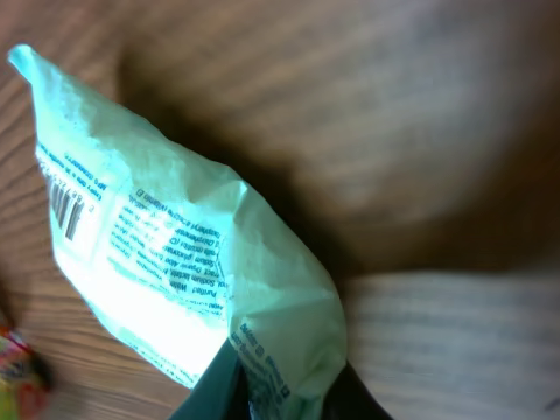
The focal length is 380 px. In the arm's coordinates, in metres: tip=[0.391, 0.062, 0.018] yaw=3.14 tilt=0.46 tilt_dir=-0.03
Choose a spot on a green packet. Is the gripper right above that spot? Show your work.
Green packet: at (196, 274)
Spot straight below the gripper: (318, 290)
Offset right in the picture ≈ -0.020 m
Offset up in the picture ≈ 0.018 m
Picture right, in the arm's axes = (cos(yaw), sin(yaw)) = (cos(3.14), sin(3.14)) = (-1.000, 0.002)
Picture up, in the arm's axes = (-sin(yaw), cos(yaw)) = (-0.002, -1.000)
Move = offset right · picture right + offset up · picture up = -0.020 · (-1.000, 0.002) + 0.018 · (-0.002, -1.000) = (0.020, -0.018) m
Target = tip + move = (0.391, 0.062) + (0.020, -0.018) = (0.411, 0.044) m
Length of the move = √(0.020² + (-0.018)²) = 0.027 m
Lined up (within 0.02 m)? 0.027 ≥ 0.02, so no
